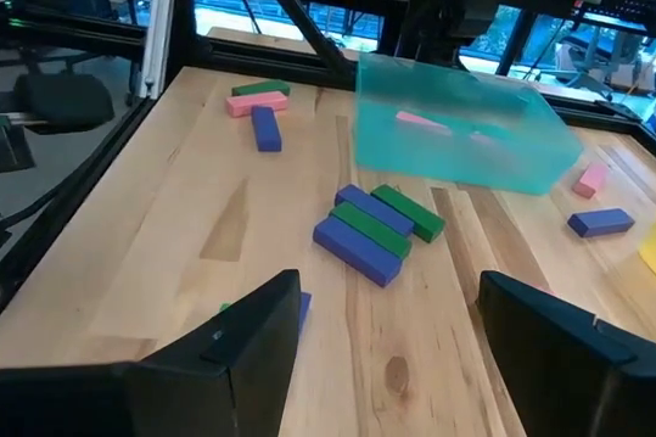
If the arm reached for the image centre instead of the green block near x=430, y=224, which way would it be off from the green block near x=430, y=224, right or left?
Left

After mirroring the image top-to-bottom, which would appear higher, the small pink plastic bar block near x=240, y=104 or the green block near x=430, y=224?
The green block

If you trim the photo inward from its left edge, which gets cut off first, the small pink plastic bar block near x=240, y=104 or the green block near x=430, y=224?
The small pink plastic bar block

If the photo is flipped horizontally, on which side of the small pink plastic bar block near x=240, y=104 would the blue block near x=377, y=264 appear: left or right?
Left

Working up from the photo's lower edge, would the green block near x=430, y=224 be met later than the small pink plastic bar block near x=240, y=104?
No

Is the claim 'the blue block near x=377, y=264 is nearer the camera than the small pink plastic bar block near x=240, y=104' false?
No

